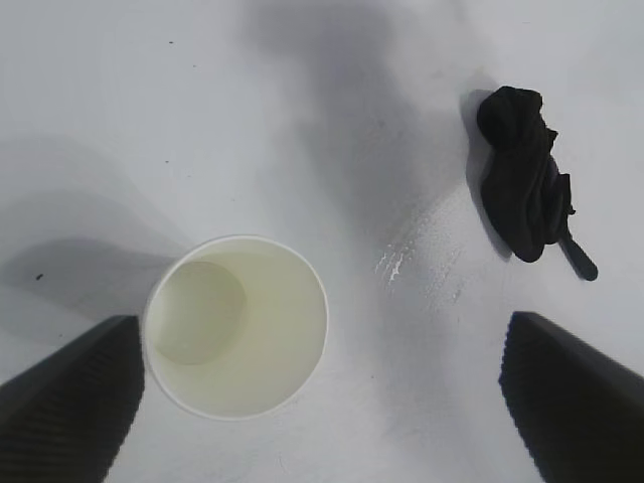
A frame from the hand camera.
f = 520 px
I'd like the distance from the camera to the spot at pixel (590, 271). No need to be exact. approx. 40 cm
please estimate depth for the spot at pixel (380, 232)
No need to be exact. approx. 32 cm
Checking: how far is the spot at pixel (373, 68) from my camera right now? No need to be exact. approx. 33 cm
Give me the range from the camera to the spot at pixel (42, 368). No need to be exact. approx. 9 cm
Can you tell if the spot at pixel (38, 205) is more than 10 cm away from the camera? yes
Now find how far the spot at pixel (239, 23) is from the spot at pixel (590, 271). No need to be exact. approx. 31 cm
